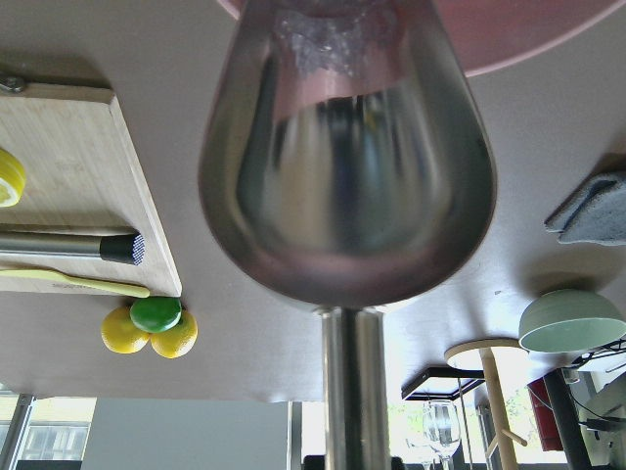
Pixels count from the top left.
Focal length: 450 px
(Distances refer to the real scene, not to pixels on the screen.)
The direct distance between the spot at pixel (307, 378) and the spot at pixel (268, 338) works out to 26 cm.
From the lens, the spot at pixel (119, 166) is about 38 cm away.
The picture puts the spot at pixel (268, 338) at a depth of 77 cm.
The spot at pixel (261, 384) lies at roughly 103 cm from the camera.
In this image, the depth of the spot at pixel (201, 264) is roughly 55 cm.
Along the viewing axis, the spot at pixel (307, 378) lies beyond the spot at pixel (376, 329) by 88 cm.
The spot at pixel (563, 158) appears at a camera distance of 39 cm.
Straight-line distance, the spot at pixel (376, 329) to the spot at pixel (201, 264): 47 cm.
